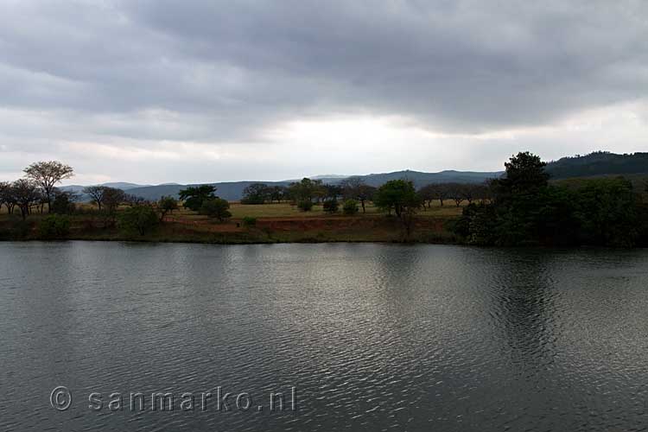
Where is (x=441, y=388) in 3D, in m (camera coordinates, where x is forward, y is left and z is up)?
(21.86, -5.24, -7.66)

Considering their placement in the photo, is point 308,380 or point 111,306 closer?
point 308,380

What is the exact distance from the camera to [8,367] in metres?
24.2

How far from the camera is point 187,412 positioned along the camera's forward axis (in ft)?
64.2

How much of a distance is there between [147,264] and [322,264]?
68.9 feet

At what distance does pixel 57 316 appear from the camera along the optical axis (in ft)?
111

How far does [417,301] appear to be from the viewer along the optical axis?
38.8m

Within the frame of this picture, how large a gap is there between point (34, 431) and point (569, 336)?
1088 inches

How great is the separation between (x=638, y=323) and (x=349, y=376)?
21.1 metres

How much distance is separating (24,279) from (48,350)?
26520 mm

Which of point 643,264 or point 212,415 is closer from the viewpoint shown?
point 212,415

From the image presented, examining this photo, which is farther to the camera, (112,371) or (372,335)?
(372,335)

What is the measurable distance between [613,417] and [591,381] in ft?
11.8

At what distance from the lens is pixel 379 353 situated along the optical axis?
26.3 meters

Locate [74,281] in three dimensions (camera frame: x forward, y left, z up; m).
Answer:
(47.69, 24.17, -6.32)

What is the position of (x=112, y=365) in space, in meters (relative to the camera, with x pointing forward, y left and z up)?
(24.56, 10.55, -7.44)

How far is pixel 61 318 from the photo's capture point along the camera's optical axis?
3353 centimetres

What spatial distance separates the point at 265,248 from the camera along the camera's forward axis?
77062 millimetres

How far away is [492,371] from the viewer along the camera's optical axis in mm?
23953

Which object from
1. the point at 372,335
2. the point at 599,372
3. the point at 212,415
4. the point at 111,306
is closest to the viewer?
the point at 212,415

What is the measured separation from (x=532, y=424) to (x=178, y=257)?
55114mm

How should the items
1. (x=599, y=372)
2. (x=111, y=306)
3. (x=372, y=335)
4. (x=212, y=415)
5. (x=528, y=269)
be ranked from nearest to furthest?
1. (x=212, y=415)
2. (x=599, y=372)
3. (x=372, y=335)
4. (x=111, y=306)
5. (x=528, y=269)

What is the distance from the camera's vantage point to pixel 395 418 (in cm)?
1905
